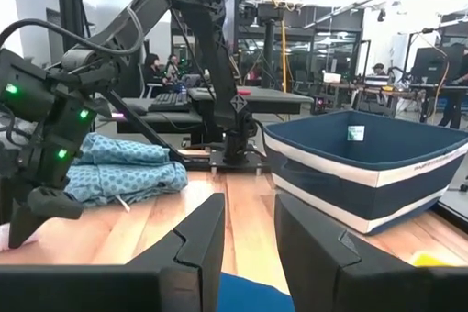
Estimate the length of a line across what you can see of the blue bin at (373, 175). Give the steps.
True size ≈ 33.0 cm
Opposite edges: (267, 155), (446, 188)
Apparent size = sqrt((446 - 267)^2 + (188 - 155)^2) = 182 px
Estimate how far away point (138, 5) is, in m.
0.457
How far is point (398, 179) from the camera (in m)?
0.430
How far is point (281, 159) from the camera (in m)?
0.567
